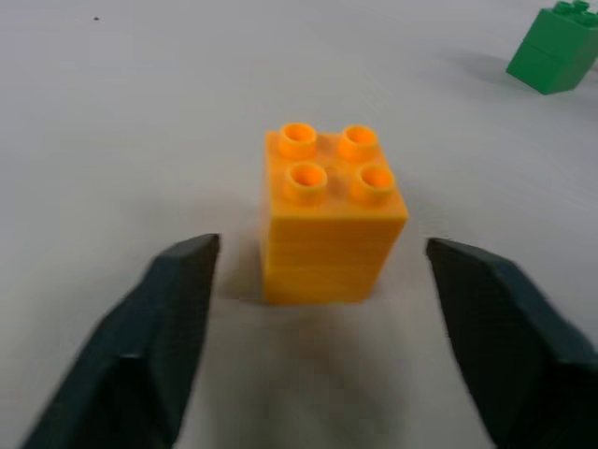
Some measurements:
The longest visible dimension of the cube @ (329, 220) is 5 cm.
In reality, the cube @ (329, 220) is 3 cm wide.
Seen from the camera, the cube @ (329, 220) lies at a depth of 9 cm.
